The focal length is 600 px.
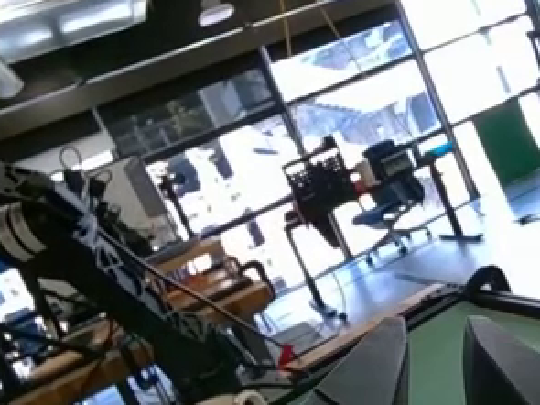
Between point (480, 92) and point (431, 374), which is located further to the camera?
point (480, 92)

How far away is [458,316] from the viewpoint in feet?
2.577

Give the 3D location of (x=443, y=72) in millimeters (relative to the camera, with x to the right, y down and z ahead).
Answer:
(1192, -896, 3992)

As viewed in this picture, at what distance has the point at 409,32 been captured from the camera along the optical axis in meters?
3.984

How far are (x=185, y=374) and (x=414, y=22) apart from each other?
3.710 metres

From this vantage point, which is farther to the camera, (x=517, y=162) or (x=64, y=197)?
(x=517, y=162)

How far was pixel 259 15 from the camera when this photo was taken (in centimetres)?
401.2

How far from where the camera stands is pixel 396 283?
352.2 centimetres

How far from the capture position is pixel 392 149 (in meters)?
3.572

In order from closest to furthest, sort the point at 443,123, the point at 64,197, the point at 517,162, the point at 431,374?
1. the point at 64,197
2. the point at 431,374
3. the point at 517,162
4. the point at 443,123

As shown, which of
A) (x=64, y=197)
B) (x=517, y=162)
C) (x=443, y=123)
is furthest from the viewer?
(x=443, y=123)

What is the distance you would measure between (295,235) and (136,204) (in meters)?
0.968

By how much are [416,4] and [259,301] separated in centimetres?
290.3

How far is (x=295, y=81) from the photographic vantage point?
4.065 meters

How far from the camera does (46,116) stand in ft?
13.236

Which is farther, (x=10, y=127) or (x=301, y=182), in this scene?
(x=10, y=127)

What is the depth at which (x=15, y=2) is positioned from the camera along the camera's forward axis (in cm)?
348.7

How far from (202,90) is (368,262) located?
5.285 ft

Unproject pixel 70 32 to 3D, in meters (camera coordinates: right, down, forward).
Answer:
(-1.153, -1.006, 3.930)

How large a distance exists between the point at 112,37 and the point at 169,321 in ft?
11.815

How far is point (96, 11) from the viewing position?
378.4 centimetres

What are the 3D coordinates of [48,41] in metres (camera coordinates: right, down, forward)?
(-1.283, -0.951, 3.953)

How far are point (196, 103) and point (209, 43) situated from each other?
393mm
